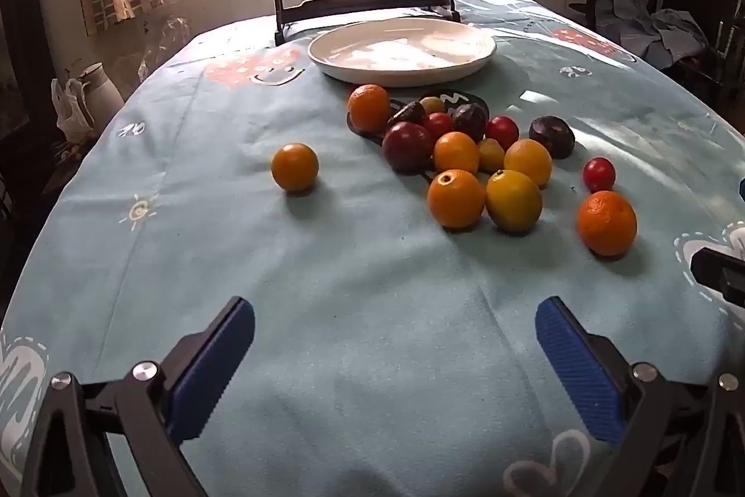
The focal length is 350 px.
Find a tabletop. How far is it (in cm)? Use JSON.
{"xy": [338, 293], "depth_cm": 19.4}
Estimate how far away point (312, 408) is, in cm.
13.8
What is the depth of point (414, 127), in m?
0.265
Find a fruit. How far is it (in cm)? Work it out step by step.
Pixel: (467, 158)
Edges: (433, 150), (479, 153)
Span in pixels = sqrt((479 - 433)^2 + (153 - 150)^2) = 46 px
Physical span ≈ 3.5 cm
Depth = focal length * physical span / span in pixels = 350 * 3.5 / 46 = 26.6 cm
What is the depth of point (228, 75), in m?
0.444
